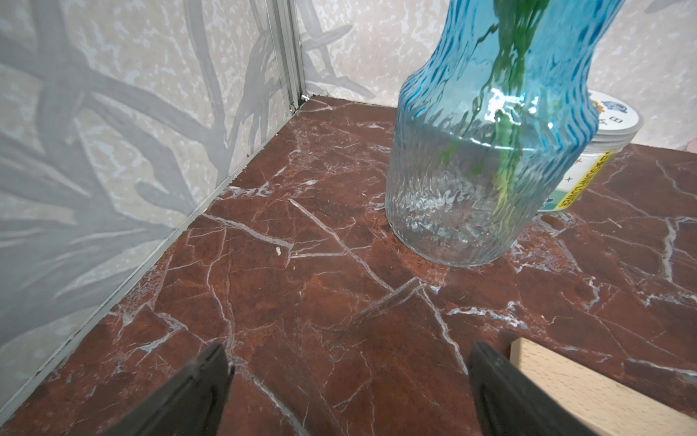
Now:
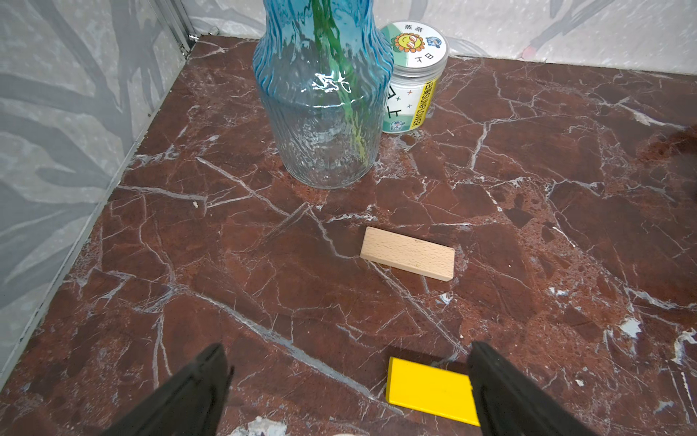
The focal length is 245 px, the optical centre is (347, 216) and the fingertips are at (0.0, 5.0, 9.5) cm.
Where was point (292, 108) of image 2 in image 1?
[449, 142]
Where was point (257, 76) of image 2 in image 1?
[407, 104]
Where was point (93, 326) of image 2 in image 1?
[114, 391]
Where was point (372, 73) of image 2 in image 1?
[574, 115]
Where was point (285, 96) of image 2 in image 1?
[443, 126]
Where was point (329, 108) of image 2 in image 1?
[502, 151]
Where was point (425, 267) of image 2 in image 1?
out of view
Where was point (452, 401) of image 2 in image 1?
out of view
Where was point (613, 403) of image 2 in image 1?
out of view
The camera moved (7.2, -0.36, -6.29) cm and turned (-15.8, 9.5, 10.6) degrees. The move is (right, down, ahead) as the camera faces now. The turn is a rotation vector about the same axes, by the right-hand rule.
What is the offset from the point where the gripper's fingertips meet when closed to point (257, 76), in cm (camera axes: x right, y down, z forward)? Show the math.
In image 1: (407, 104)
Lens distortion: small
With the camera's turn undone = (407, 104) rotated by (15.8, -9.5, -10.6) degrees = (341, 4)
Parallax in x = 341 - 257 = 84 px
Pixels from centre = 341 - 347 = -6 px
Depth = (focal length × move right - pixels from centre × move ahead) / parallax = (245 × 7.2 - (-6) × (-6.29)) / 84 = (1764 - 37.74) / 84 = 1726.26 / 84 = 20.6 cm
Right of the camera ≈ -7.5 cm
Down from the camera ≈ -11.1 cm
Offset = (right, down, depth) - fingertips = (-7.5, -11.1, 20.6) - (0.0, 5.0, 9.5) = (-7.5, -16.1, 11.1) cm
Between the fingers? no
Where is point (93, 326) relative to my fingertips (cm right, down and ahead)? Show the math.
In image 1: (114, 391)
Lens distortion: small
With the camera's turn undone = (114, 391) rotated by (15.8, -9.5, -10.6) degrees = (108, 363)
Parallax in y = 363 - 326 = 37 px
Pixels from centre = 363 - 216 = 147 px
Depth = (focal length × move down - pixels from centre × move ahead) / parallax = (245 × (-0.36) - 147 × (-6.29)) / 37 = (-88.2 - (-924.63)) / 37 = 836.43 / 37 = 22.6 cm
Right of the camera ≈ -23.6 cm
Down from the camera ≈ 9.6 cm
Offset = (right, down, depth) - fingertips = (-23.6, 9.6, 22.6) - (0.0, 5.0, 9.5) = (-23.6, 4.6, 13.1) cm
Between the fingers? no
